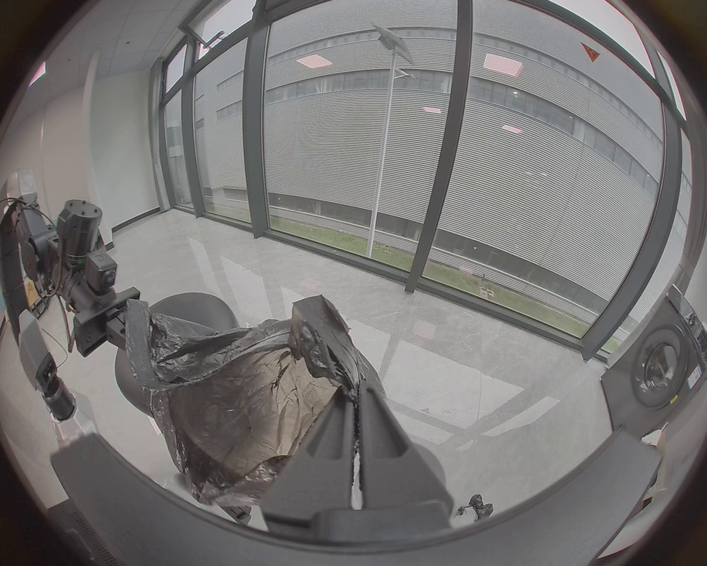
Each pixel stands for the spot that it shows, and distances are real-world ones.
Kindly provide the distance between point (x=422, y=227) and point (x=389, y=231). 22 cm
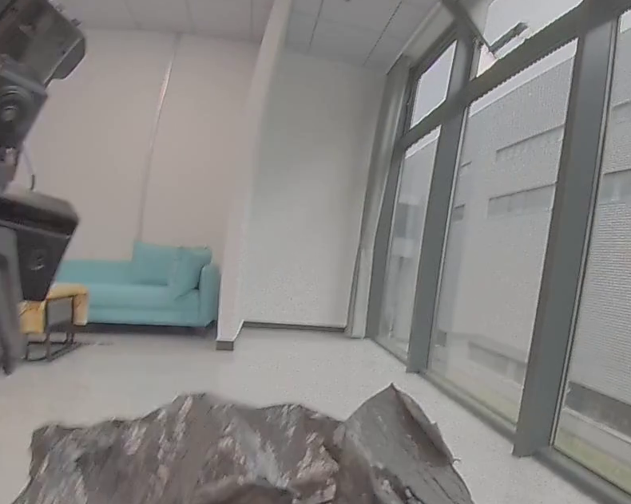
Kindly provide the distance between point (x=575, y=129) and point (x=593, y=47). 39 cm
